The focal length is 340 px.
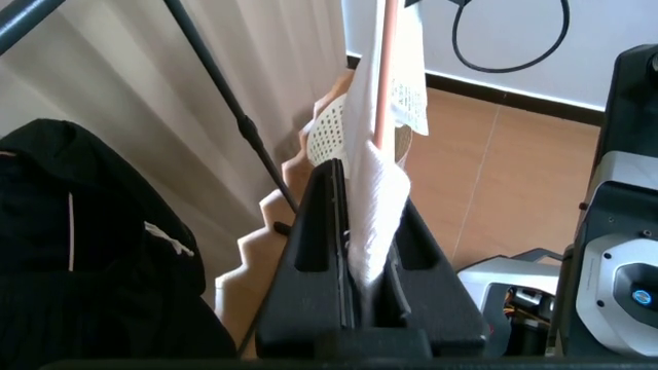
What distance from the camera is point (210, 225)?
1137mm

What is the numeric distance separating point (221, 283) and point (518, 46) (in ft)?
4.863

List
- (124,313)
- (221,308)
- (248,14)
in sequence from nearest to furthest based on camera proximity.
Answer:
(124,313), (248,14), (221,308)

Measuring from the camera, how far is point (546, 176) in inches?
52.47

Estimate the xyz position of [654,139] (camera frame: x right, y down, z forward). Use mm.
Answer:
(445, -62, 448)

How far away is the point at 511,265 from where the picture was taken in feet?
3.296

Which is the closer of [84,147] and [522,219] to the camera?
[84,147]

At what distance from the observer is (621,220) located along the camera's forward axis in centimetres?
43.8

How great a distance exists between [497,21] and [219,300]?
1.495 metres

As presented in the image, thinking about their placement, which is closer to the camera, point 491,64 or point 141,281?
point 141,281

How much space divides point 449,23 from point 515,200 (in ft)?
2.462

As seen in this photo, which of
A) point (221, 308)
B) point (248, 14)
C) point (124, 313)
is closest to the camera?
point (124, 313)

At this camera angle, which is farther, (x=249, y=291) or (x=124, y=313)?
(x=249, y=291)

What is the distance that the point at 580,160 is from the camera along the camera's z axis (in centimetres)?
133.0

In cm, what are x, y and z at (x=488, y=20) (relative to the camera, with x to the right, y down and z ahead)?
(60.0, -61.2, 122.1)

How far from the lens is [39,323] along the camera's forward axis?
0.307m

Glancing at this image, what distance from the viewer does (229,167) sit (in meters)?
1.118

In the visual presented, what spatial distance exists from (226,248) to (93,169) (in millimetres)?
868

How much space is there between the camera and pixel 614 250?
41.0cm

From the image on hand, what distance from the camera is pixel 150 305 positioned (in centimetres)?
42.4

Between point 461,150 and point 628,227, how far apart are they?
108.1cm

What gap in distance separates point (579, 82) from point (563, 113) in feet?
0.540

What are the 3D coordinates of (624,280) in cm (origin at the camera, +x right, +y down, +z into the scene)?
(35.9, 11.5, 39.6)
